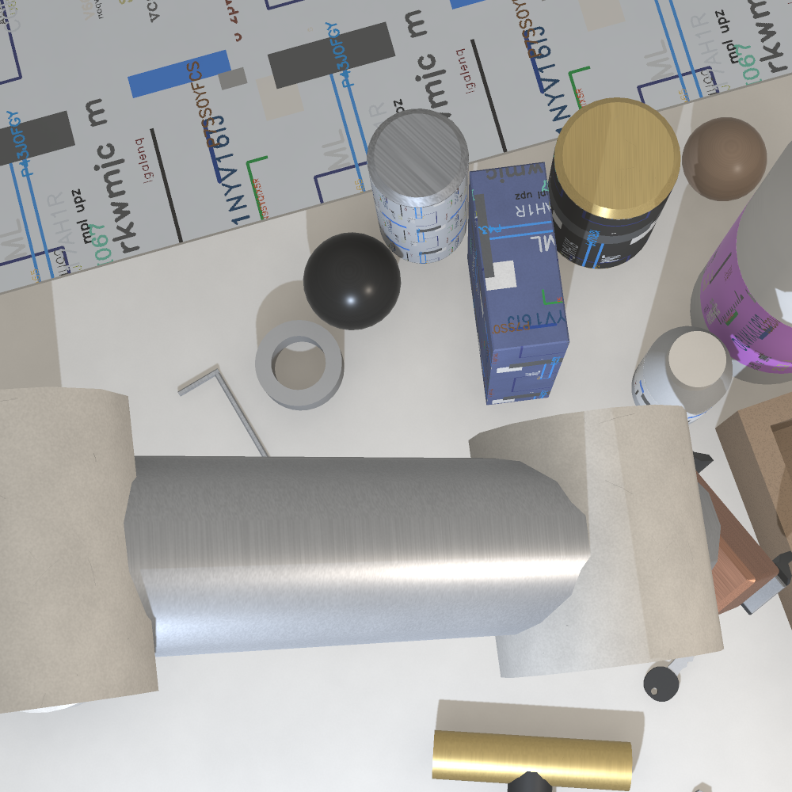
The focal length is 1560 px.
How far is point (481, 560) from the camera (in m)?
0.529
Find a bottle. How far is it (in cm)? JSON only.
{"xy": [683, 371], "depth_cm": 81.5}
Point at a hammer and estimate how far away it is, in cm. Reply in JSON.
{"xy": [532, 761], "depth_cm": 86.0}
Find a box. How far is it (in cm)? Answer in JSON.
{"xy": [515, 283], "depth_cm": 74.3}
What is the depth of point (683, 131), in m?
0.937
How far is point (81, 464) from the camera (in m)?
0.456
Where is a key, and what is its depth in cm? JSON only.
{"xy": [665, 679], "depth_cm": 88.7}
